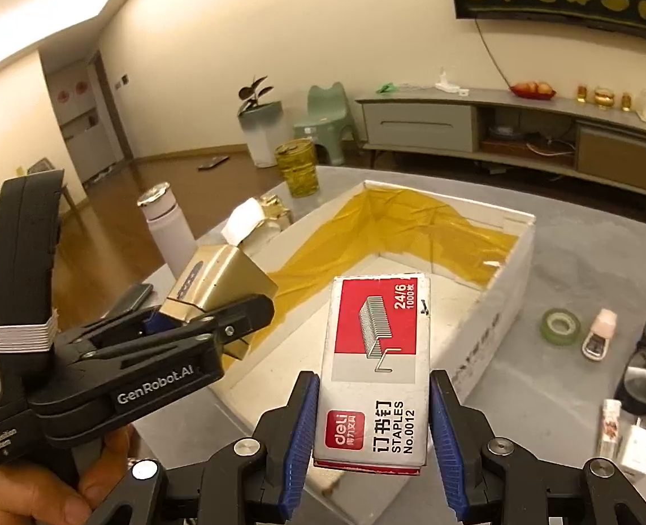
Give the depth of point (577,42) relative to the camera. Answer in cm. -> 108
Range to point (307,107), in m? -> 2.15
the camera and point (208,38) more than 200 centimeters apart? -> Yes
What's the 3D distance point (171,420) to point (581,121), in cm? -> 164
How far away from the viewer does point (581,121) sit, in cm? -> 108
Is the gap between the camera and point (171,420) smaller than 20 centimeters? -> No
